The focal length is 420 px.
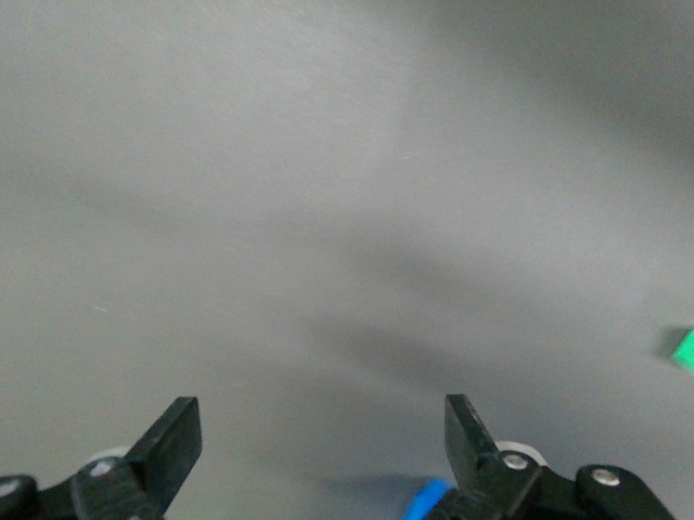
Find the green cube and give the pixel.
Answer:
[683,348]

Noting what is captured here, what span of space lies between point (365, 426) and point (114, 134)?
387mm

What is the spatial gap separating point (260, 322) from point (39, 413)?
27.6 centimetres

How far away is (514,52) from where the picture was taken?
35.4 cm

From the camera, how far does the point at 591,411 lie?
46.0 cm

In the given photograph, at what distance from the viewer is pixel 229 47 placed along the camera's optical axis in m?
0.356

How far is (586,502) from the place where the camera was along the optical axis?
0.307ft

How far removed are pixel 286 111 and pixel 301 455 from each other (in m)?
0.368

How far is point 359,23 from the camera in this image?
348 mm

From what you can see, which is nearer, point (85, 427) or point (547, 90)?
point (547, 90)

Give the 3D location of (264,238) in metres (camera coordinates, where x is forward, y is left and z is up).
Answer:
(0.404, 0.083, 0.025)

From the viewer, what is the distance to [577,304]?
0.424 meters

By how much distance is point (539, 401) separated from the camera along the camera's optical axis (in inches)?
17.90

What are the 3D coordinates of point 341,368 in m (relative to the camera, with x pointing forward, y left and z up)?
(0.444, 0.010, -0.110)

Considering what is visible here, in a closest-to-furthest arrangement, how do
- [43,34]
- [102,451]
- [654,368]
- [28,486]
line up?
[28,486]
[43,34]
[654,368]
[102,451]

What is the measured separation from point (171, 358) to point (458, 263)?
0.311m

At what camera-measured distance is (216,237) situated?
404mm

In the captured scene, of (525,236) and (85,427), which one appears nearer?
(525,236)
